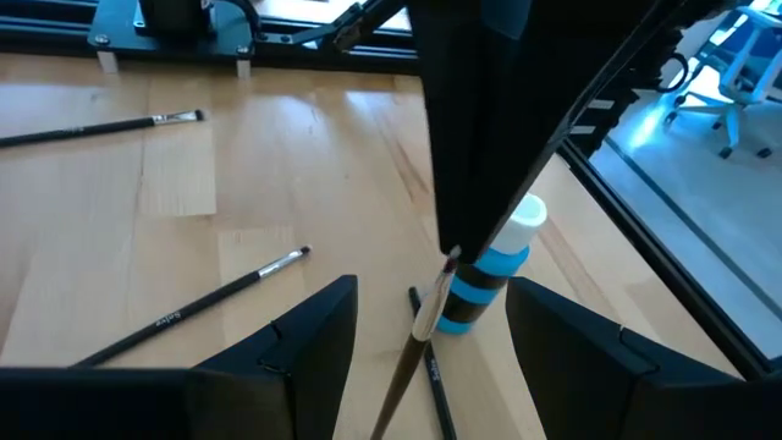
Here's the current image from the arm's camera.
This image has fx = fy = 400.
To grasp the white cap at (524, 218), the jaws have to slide right.
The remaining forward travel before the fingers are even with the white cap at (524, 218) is 69 mm.
